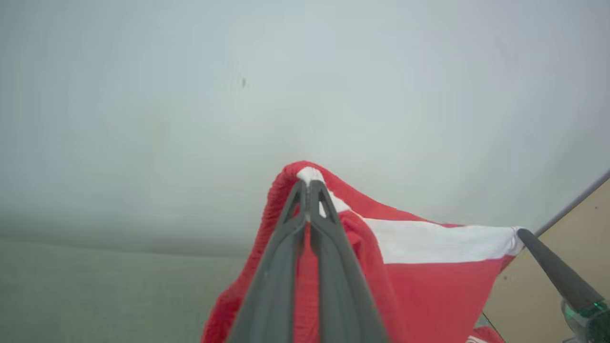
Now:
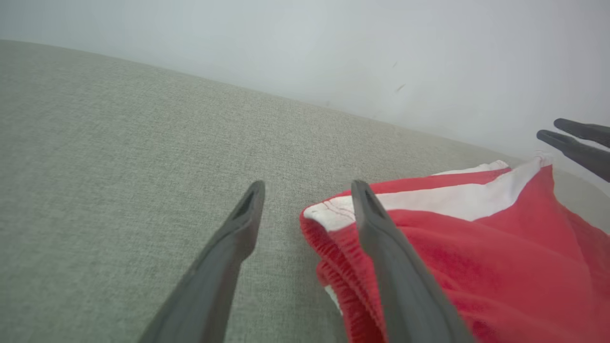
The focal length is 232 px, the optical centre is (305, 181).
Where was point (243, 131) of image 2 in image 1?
out of view
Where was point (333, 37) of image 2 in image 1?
[208, 196]
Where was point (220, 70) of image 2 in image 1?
[90, 225]
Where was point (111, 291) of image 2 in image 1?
out of view
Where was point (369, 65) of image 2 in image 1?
[244, 212]
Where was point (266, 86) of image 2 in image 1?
[144, 233]
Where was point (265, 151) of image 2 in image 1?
out of view
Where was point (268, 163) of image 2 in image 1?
out of view
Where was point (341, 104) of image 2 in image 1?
[223, 239]
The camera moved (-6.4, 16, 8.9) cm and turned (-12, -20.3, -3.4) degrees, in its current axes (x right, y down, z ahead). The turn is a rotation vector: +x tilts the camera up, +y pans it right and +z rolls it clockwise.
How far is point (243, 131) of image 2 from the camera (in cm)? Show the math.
Match in image 1: out of view, so can't triangulate
Depth by eye ≈ 21.0 cm
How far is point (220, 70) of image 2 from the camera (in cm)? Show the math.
Match in image 1: (90, 225)
Lens distortion: too large to triangulate
Depth by eye ≈ 40.2 cm
